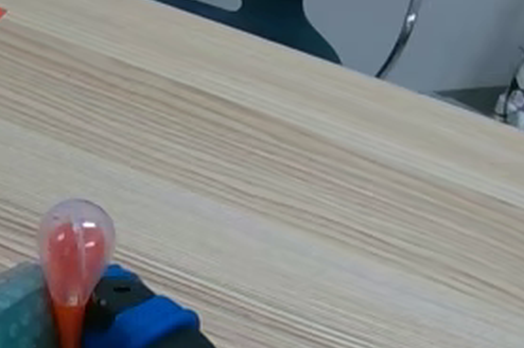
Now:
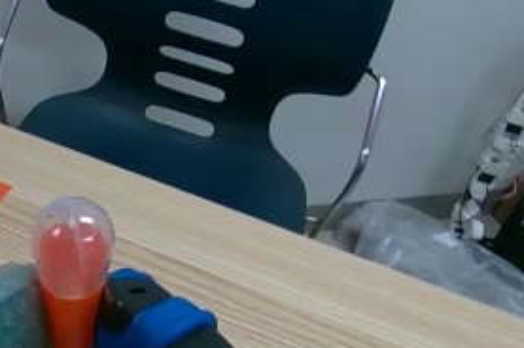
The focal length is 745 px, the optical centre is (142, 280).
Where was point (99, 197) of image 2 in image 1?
[110, 23]
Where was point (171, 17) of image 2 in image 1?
out of view
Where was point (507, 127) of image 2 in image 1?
out of view
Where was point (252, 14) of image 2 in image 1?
out of view
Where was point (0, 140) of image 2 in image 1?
out of view
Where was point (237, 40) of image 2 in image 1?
out of view
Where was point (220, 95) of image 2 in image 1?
out of view
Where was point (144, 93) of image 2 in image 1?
out of view
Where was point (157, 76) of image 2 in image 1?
out of view
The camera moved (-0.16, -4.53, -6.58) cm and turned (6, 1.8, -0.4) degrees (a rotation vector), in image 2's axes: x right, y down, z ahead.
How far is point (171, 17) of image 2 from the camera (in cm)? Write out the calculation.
Same point in image 1: out of view, so can't triangulate
Estimated depth ≈ 102.3 cm
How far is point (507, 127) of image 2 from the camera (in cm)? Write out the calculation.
Same point in image 1: out of view, so can't triangulate
Estimated depth ≈ 152.6 cm
